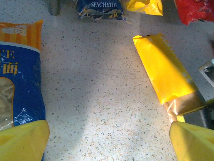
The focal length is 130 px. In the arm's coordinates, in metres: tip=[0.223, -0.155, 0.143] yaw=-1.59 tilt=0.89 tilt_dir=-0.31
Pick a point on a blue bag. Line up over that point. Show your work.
Blue bag: at (20, 84)
Going straight down, the gripper lands at: (81, 129)
Error right in the picture ≈ -0.090 m
Error up in the picture ≈ 0.053 m
Picture right, in the arm's axes = (cos(yaw), sin(yaw)) = (cos(-1.59), sin(-1.59)) = (-0.019, -1.000)
Picture up, in the arm's axes = (-sin(yaw), cos(yaw)) = (1.000, -0.019)
Move = error right · picture right + error up · picture up = -0.090 · (-0.019, -1.000) + 0.053 · (1.000, -0.019) = (0.055, 0.089) m
Target = tip + move = (0.223, -0.155) + (0.055, 0.089) = (0.278, -0.066) m
Distance to move = √(0.055² + 0.089²) = 0.105 m
Lined up before moving (within 0.02 m)? 0.105 ≥ 0.02, so no
